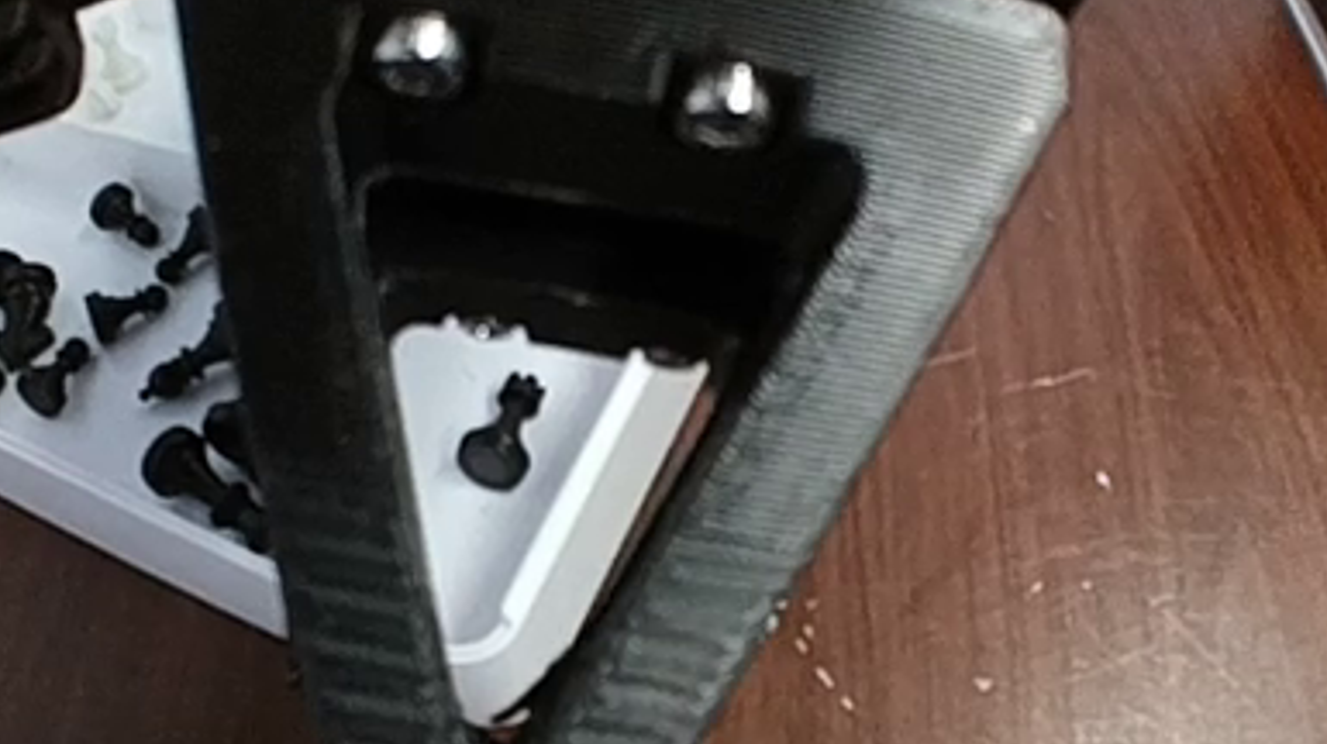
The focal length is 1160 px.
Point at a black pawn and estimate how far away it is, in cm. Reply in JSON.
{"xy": [491, 452], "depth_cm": 26.7}
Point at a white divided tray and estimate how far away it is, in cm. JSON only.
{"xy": [84, 480], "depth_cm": 24.5}
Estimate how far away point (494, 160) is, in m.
0.08
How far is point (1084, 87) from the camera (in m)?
0.35
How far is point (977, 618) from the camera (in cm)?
25.4
